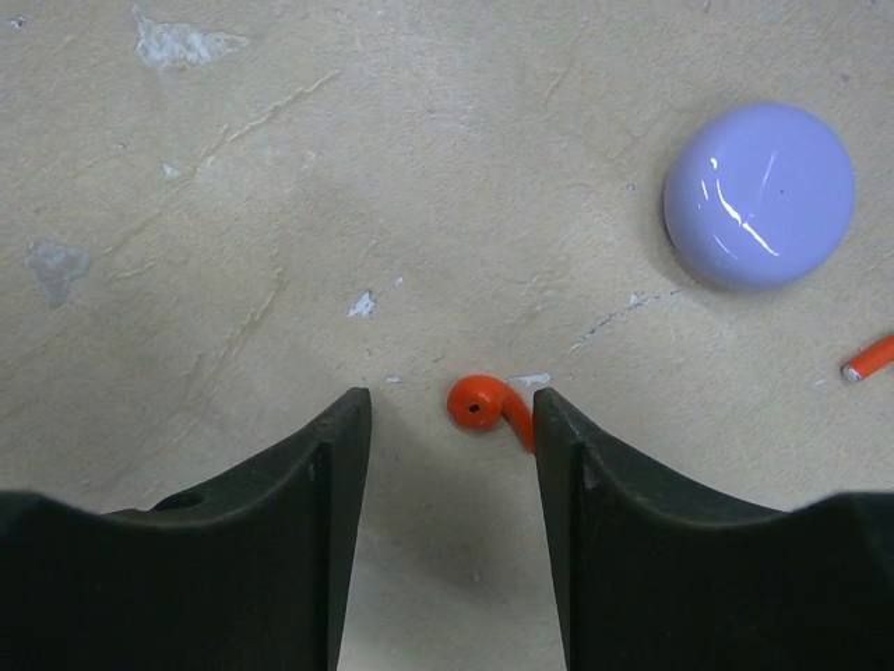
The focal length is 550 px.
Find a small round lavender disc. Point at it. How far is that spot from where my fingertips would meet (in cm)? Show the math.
Where the fingertips would meet: pixel (452, 401), depth ≈ 15.0 cm
Small round lavender disc: pixel (759, 189), depth ≈ 14.0 cm
Forward = object depth − fingertip depth = 14.0 − 15.0 = -1.0 cm
Right of the fingertips ≈ 7.9 cm
Down from the fingertips ≈ -5.5 cm
Straight-line distance = √(forward² + right² + down²) = √((-1.0)² + 7.9² + (-5.5)²) = 9.7 cm
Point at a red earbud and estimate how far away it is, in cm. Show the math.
Pixel: (482, 399)
Edge pixels: (490, 428), (506, 383)
Apparent size = √((506 − 490)² + (428 − 383)²) = 48 px
Physical size ≈ 1.3 cm
Distance = focal length × physical size / apparent size = 550 × 1.3 / 48 = 14.9 cm
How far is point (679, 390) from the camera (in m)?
0.163
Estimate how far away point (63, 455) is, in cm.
15.4
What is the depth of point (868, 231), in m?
0.163
